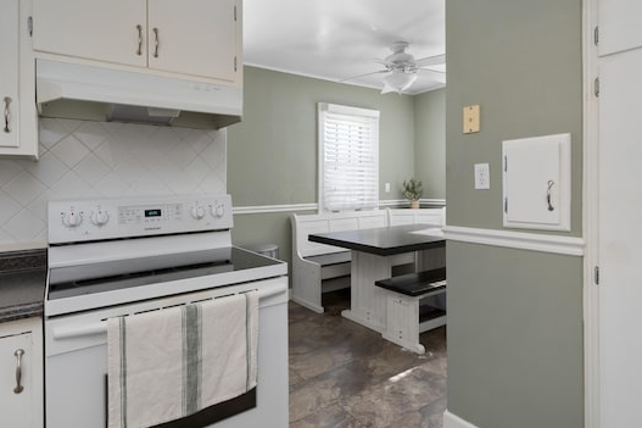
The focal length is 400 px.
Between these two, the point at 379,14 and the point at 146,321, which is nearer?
the point at 146,321

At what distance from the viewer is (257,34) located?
3.48 m

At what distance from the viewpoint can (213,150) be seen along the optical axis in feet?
7.28

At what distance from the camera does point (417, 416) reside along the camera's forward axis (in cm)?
227

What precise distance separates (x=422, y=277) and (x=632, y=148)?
2.32 m

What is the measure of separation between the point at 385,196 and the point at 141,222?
4.15 metres

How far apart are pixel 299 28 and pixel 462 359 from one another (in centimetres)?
281

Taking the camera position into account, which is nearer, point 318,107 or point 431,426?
point 431,426

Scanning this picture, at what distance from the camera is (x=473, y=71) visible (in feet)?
6.06

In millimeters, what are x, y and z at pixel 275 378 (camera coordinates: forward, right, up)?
(1744, -194, -706)

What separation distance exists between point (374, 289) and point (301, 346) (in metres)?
0.81

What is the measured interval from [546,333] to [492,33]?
1.32m

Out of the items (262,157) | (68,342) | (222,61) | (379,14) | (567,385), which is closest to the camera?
(68,342)

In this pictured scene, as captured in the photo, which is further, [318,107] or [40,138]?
[318,107]

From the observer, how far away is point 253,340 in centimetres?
161

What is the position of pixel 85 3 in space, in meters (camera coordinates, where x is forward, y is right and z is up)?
(1.58, -0.96, 0.86)

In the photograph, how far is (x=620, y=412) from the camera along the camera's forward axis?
144 centimetres

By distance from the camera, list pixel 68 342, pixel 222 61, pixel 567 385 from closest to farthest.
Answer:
pixel 68 342
pixel 567 385
pixel 222 61

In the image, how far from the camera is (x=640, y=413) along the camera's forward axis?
1396 mm

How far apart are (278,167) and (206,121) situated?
248 cm

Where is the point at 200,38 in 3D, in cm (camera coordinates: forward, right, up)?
(186, -57, 84)

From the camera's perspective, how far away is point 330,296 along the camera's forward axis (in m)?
4.64

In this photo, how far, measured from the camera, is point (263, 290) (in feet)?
5.47
